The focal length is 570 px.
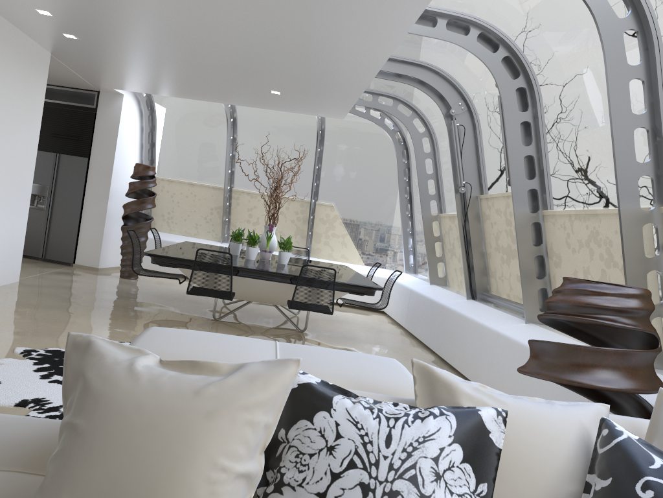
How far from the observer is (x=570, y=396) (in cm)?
380

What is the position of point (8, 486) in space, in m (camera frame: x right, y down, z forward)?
(-0.84, 0.62, 1.50)

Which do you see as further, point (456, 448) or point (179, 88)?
point (179, 88)

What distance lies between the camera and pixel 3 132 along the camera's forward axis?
631cm

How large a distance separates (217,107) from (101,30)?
4.04 m

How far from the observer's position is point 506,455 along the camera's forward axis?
4.55 ft

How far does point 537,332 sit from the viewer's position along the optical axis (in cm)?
480

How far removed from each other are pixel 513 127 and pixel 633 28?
158 cm

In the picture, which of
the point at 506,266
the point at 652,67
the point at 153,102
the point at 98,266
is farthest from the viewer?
the point at 153,102

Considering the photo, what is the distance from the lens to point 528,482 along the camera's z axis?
1.36m

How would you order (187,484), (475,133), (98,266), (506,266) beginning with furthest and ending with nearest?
(98,266)
(475,133)
(506,266)
(187,484)

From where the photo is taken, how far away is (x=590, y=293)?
8.96ft

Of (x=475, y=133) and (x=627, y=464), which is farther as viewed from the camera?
(x=475, y=133)

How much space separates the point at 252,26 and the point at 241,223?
18.8 feet

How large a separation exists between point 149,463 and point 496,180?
5534 mm

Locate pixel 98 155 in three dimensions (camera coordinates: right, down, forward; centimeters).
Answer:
(-379, -151, 936)

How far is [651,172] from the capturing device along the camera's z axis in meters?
3.55

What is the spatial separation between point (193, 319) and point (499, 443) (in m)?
5.67

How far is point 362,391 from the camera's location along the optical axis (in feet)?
5.23

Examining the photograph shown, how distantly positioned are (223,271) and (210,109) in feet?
16.1

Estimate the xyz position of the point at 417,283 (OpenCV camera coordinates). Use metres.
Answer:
(1.28, 0.51, 8.50)

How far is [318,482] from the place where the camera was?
1213 millimetres

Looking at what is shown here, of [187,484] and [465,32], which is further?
[465,32]
